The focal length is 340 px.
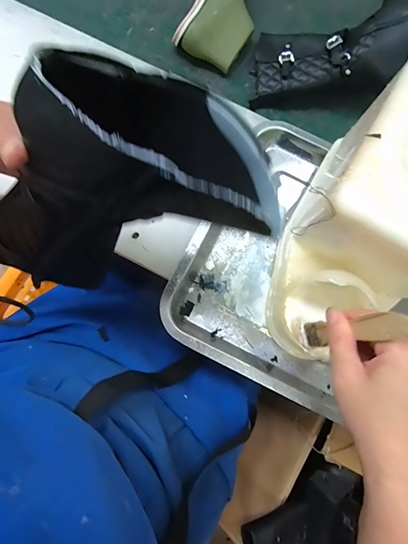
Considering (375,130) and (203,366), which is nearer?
(375,130)

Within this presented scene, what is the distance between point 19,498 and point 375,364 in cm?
23.1

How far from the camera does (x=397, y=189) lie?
0.234 metres

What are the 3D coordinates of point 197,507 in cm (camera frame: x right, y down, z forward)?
(-0.6, 23.4, 34.2)

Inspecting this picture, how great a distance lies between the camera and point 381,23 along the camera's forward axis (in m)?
0.424

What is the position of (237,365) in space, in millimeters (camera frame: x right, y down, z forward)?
(35, 97, 352)

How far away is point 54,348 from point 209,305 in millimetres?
189

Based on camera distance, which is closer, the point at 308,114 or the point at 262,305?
the point at 262,305

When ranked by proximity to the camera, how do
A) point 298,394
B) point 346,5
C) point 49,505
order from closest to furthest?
point 49,505, point 298,394, point 346,5

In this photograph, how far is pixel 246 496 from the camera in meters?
0.517

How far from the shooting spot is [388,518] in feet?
0.704

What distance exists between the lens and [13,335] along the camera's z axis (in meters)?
0.421

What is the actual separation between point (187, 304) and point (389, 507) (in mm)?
244

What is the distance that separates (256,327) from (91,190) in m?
0.257

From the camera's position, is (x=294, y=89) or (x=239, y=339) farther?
(x=294, y=89)

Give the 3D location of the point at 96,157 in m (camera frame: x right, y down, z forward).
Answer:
(-0.053, -0.057, 0.168)

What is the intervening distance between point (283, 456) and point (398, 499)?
0.330 m

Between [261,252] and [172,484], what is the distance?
252 mm

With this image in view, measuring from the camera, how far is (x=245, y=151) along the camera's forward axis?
0.230 metres

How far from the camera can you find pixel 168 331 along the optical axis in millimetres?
361

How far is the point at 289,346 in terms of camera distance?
1.217 feet

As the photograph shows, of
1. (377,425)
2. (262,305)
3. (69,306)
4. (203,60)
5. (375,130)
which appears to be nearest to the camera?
(377,425)

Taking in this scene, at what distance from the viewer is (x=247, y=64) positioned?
49.9 centimetres
